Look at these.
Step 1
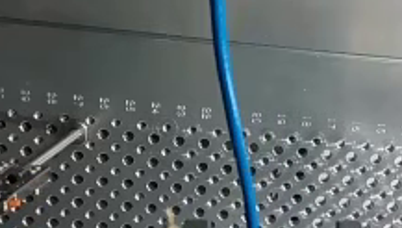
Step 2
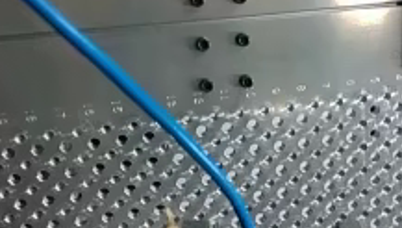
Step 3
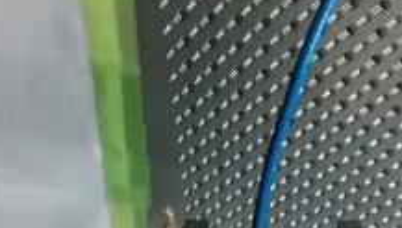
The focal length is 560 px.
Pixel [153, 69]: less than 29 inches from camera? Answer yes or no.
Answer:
yes
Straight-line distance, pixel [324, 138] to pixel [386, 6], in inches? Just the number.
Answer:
4.5
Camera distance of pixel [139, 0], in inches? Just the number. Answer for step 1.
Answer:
17.0
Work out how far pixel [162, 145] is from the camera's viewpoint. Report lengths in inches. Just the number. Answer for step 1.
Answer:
17.9
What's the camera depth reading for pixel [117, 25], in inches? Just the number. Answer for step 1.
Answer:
17.2
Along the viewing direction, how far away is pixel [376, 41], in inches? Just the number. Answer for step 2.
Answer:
16.7
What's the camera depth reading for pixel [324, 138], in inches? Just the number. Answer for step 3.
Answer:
17.3
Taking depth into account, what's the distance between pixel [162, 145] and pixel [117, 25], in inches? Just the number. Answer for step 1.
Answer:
3.8
